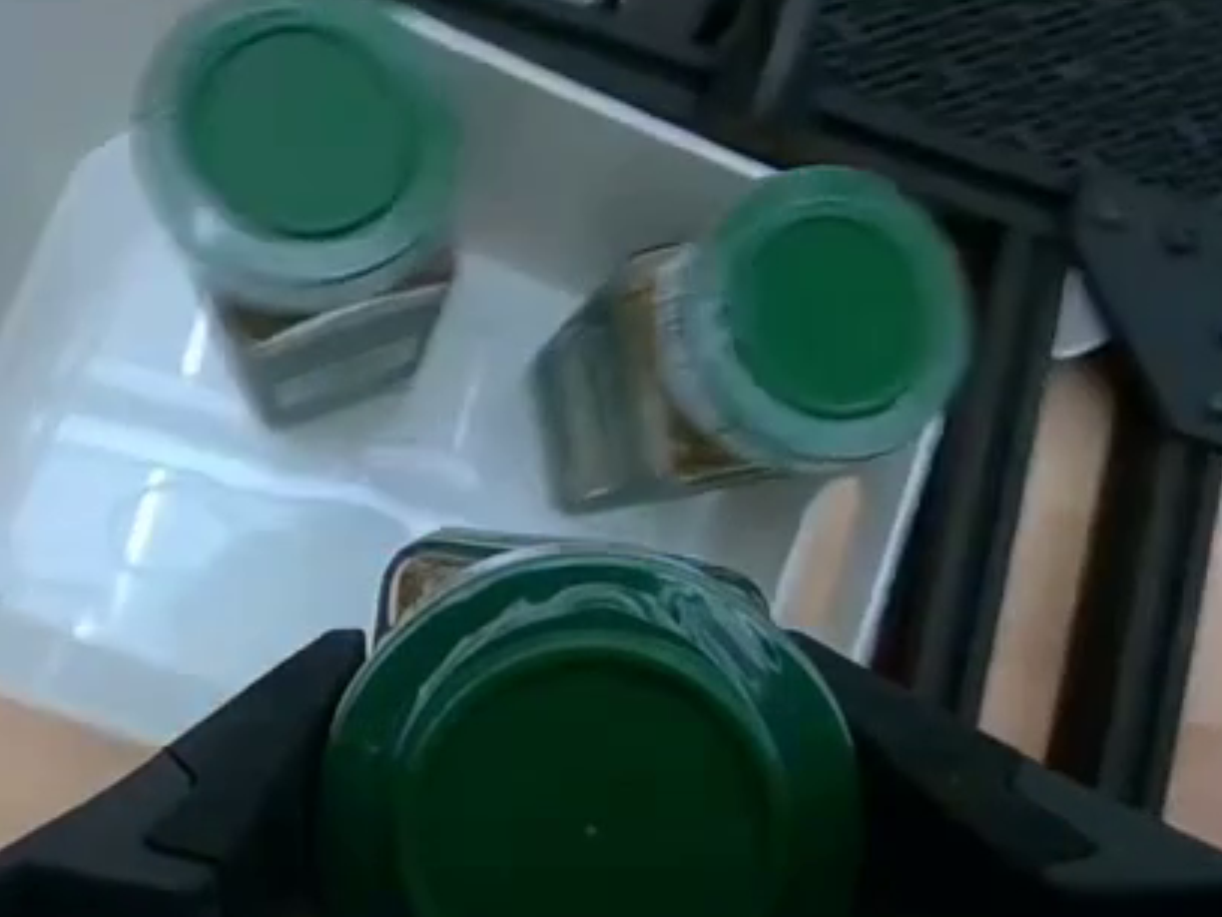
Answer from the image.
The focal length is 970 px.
If a cursor moved straight across the picture from right to left, would it pass the green-lidded jar at 588,813 before the lid at 828,349?
no

Which of the green-lidded jar at 588,813 or the lid at 828,349 would a ball rolled straight from the camera at constant speed hit first, if aimed at each in turn?
the green-lidded jar

In standard image coordinates, where y grows downward, which of the green-lidded jar at 588,813 or the green jar at 759,358 has the larger y value?
the green-lidded jar

If this scene were split into depth-ordered layers for compositing, would the layer for the green jar at 759,358 sit above the layer for the green-lidded jar at 588,813?
no

Copying the photo's arrangement of the lid at 828,349 and the green-lidded jar at 588,813 onto a shelf, which side would the lid at 828,349 occupy, left or right?
right

